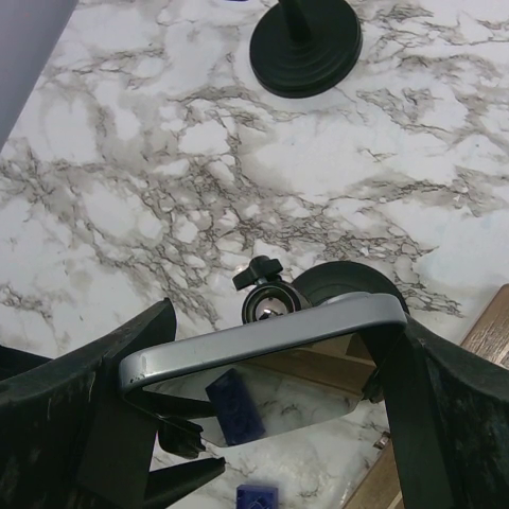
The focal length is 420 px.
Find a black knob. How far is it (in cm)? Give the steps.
Pixel: (263, 267)
Edges: (234, 277), (280, 264)
Span in the image = sqrt((280 - 234)^2 + (277 - 264)^2) = 48 px
True span: about 2.3 cm
Distance = focal length * true span / span in the image = 420 * 2.3 / 48 = 20.1 cm
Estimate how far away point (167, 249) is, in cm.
40.6
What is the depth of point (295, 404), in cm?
14.3
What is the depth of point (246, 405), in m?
0.130
